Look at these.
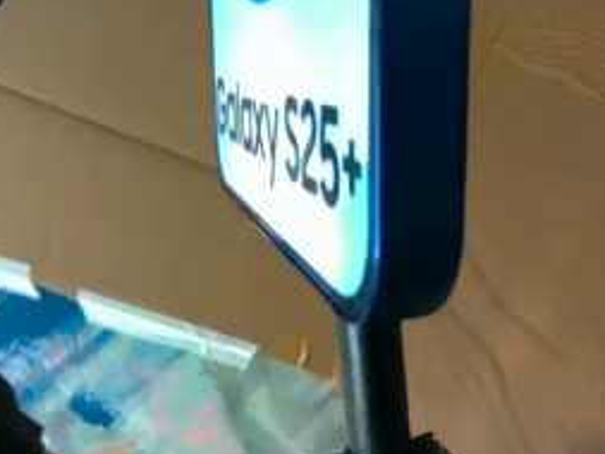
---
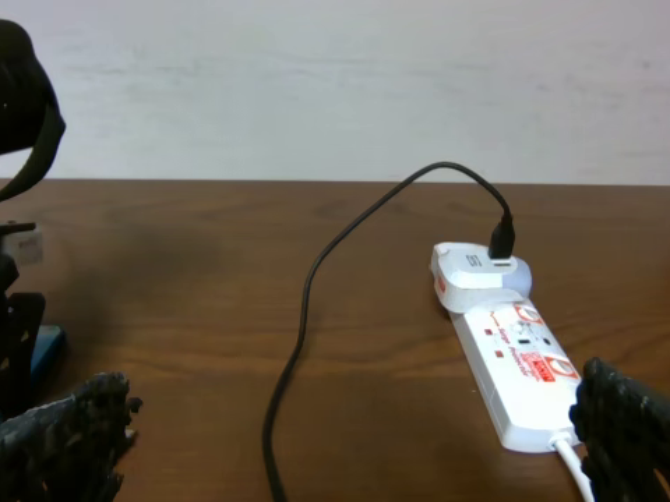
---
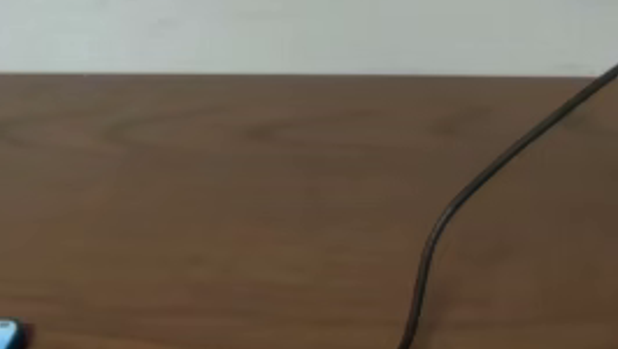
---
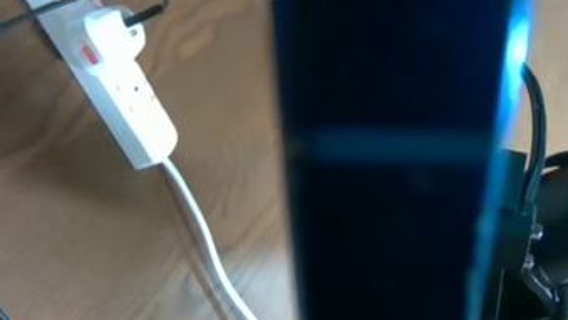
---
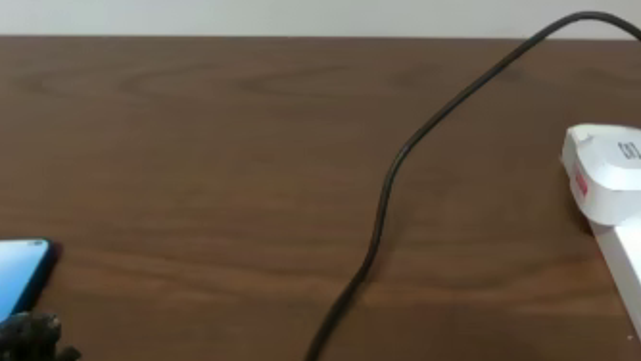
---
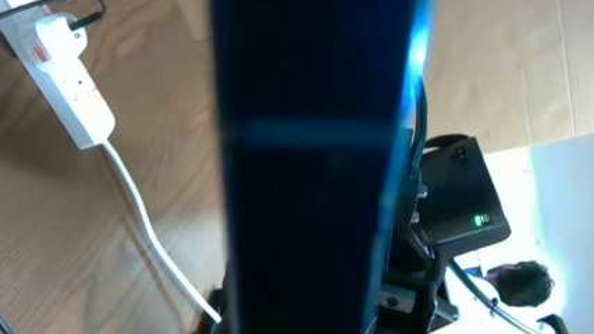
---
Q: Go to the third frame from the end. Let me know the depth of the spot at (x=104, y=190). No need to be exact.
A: 533 mm
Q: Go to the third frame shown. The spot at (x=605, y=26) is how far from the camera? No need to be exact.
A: 562 mm
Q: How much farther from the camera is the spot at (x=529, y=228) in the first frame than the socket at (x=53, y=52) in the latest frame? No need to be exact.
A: 207 mm
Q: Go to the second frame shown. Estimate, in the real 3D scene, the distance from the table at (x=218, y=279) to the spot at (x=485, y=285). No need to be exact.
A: 235 mm
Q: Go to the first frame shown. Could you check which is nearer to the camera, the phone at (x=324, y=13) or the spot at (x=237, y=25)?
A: the phone at (x=324, y=13)
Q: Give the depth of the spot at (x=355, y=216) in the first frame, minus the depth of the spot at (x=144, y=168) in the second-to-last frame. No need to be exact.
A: -375 mm
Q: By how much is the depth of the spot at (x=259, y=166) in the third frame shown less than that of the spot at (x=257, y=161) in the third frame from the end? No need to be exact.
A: 290 mm
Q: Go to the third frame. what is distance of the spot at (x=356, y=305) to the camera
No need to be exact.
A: 373 mm
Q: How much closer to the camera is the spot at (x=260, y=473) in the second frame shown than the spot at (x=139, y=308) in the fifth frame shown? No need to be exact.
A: 74 mm
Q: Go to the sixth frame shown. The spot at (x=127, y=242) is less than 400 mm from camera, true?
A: no
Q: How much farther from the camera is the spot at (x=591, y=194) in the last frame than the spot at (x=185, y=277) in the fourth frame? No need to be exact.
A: 3128 mm
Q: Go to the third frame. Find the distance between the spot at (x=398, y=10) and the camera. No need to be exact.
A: 583 mm
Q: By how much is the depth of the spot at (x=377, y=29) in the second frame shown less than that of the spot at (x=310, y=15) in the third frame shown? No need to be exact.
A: 81 mm
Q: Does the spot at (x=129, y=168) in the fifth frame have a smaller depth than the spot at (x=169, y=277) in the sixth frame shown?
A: yes
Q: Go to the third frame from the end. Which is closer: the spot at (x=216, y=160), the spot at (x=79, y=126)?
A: the spot at (x=79, y=126)
